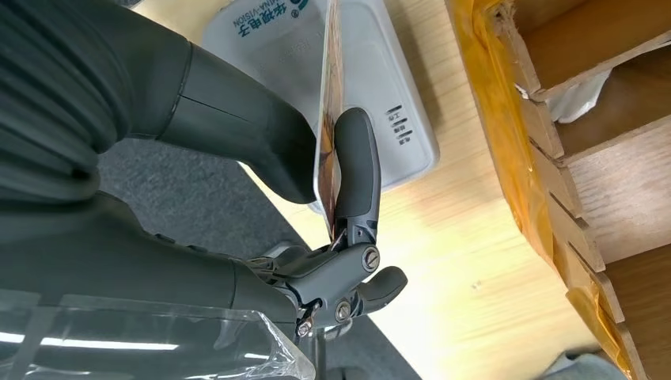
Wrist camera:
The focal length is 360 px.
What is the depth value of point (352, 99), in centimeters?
About 19.6 cm.
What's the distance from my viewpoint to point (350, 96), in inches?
About 7.7 in.
